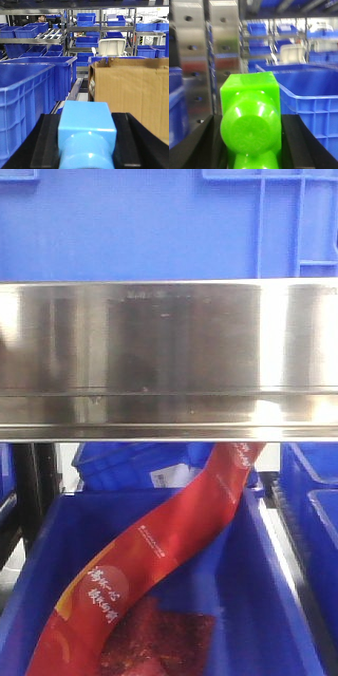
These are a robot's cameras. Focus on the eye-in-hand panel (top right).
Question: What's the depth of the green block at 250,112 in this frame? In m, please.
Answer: It's 0.083 meters away.

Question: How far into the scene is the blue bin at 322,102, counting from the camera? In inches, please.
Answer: Roughly 12.7 inches from the viewpoint.

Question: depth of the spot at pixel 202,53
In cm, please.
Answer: It's 30.1 centimeters away.

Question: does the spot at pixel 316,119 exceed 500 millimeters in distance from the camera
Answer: No.

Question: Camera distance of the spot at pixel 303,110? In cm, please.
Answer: Looks like 32.7 centimeters.

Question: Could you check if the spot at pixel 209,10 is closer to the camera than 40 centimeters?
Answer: Yes.

